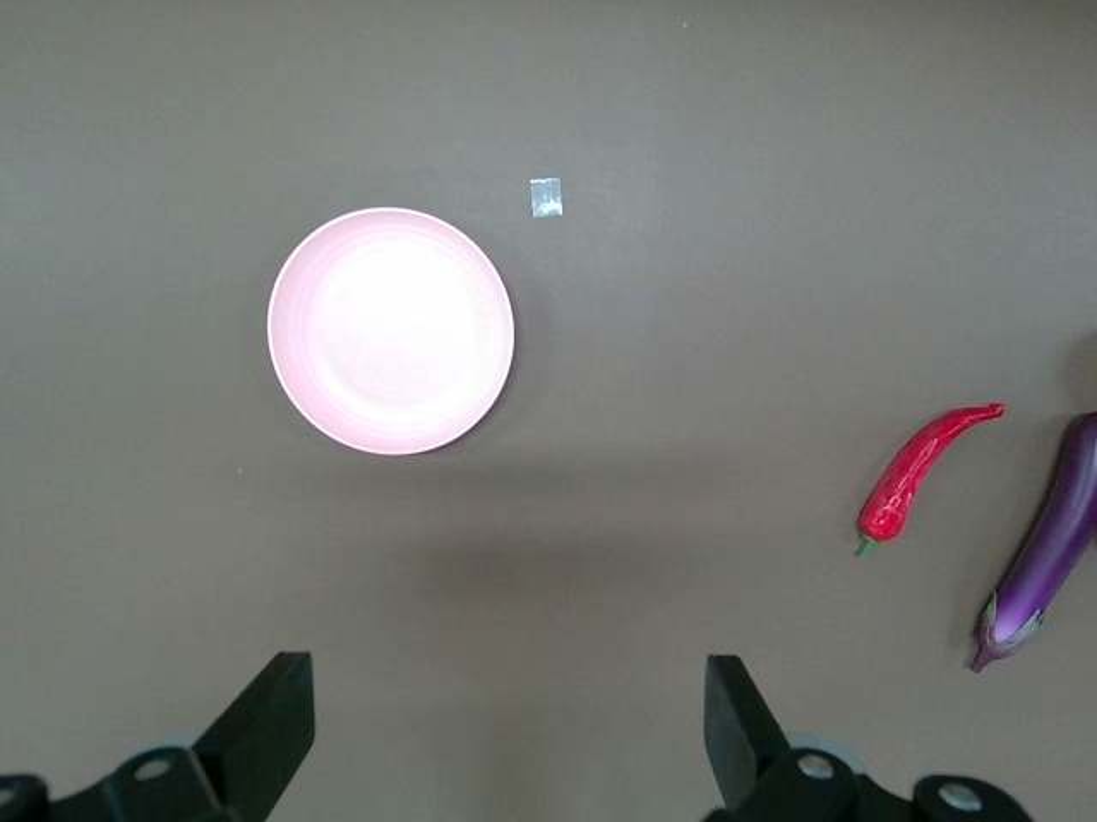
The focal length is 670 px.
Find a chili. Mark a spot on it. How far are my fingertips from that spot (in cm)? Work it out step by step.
Where the fingertips would meet: pixel (512, 669), depth: about 16.4 cm
Chili: pixel (917, 471), depth: about 55.8 cm
Ahead = object depth - fingertip depth = 55.8 - 16.4 = 39.4 cm
Right of the fingertips: about 31.8 cm
Down from the fingertips: about -1.7 cm
Distance = sqrt(ahead^2 + right^2 + down^2) = sqrt(39.4^2 + 31.8^2 + (-1.7)^2) = 50.7 cm
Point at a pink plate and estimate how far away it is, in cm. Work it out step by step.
Pixel: (391, 331)
Edges: (390, 208), (390, 454)
Span in pixels = 454 - 208 = 246 px
Physical span: about 19.8 cm
Distance = focal length * physical span / span in pixels = 670 * 19.8 / 246 = 53.9 cm
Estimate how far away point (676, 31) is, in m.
0.526
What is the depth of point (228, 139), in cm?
53.3
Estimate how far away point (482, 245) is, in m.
0.549
